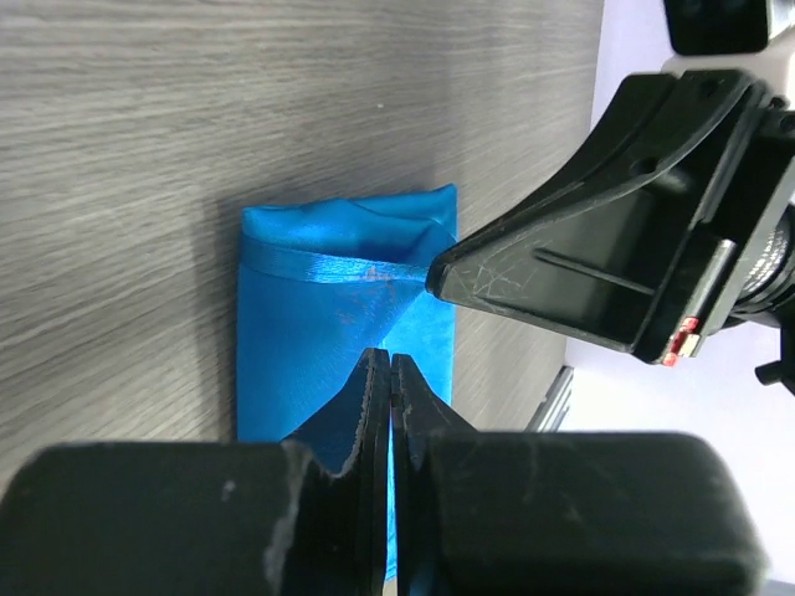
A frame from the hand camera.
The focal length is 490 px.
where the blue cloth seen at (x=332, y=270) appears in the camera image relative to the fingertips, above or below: Above
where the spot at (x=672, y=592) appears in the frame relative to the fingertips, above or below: Below
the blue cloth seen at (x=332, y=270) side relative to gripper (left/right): Left
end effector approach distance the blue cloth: 2.6 cm
